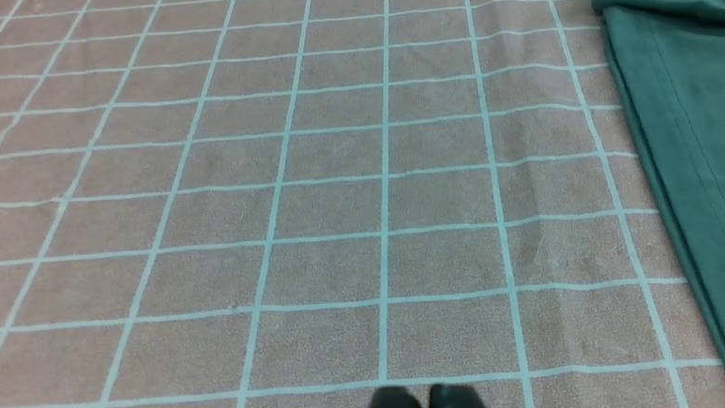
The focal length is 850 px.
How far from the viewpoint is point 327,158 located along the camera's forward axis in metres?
0.385

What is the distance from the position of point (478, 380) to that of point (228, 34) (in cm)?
28.9

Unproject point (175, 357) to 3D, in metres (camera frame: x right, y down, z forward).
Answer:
(-0.065, 0.054, 0.299)

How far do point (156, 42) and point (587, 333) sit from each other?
313 millimetres

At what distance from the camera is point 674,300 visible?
0.293m

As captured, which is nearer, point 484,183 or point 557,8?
point 484,183

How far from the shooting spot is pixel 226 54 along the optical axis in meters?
0.472

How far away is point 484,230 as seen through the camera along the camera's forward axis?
334mm

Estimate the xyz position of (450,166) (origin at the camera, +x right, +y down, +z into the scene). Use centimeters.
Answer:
(3.9, -1.6, 37.0)

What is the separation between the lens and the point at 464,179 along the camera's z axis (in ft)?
1.186

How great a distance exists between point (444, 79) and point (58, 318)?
216 mm

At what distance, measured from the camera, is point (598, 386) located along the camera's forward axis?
267mm

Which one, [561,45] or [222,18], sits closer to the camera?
[561,45]

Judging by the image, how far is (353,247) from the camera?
1.098 ft

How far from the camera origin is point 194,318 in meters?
0.313

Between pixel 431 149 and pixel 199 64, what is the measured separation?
15.4 centimetres

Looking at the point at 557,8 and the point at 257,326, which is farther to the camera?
the point at 557,8

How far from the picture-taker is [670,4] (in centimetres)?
44.1

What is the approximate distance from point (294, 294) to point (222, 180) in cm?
8.4

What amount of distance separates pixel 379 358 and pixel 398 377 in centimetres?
1.1

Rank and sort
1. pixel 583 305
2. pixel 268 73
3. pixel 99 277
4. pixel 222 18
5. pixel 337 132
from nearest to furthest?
1. pixel 583 305
2. pixel 99 277
3. pixel 337 132
4. pixel 268 73
5. pixel 222 18

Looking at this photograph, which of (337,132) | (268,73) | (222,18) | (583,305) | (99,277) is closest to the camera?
(583,305)

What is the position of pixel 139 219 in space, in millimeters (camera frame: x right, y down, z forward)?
(-94, 7, 363)
